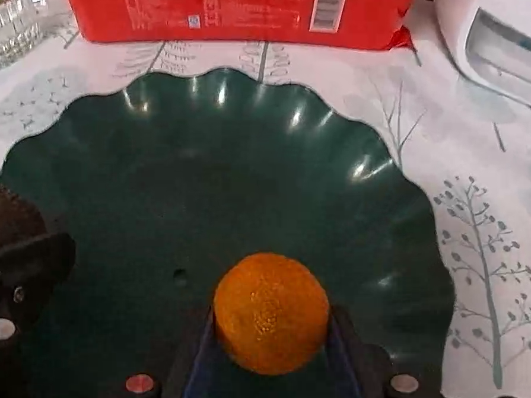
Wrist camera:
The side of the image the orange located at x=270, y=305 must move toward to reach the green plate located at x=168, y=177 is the left.
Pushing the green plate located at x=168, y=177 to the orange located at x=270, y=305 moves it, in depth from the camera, closer
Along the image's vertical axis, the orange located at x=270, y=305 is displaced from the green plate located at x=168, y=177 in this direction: down.
